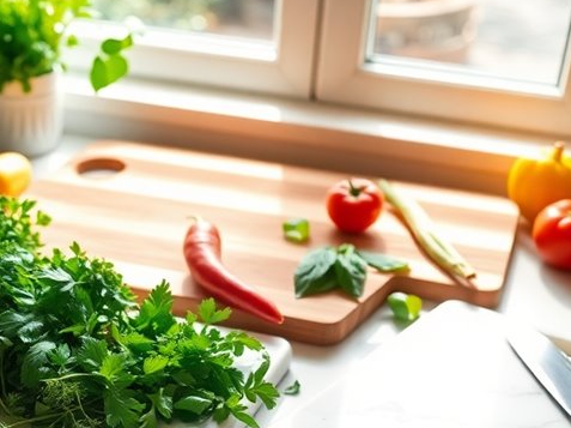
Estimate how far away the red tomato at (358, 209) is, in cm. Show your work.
Edges: (325, 206), (384, 206)
True span ≈ 8.0 cm
Apparent span = 384 - 325 = 59 px
Focal length ≈ 980 px
Distance from the camera = focal length · true span / apparent span = 980 · 8.0 / 59 = 132.9 cm
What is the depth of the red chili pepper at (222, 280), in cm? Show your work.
Edges: (193, 218), (274, 324)
True span ≈ 16.0 cm
Apparent span = √((274 - 193)² + (324 - 218)²) = 133 px
Distance from the camera = focal length · true span / apparent span = 980 · 16.0 / 133 = 117.9 cm
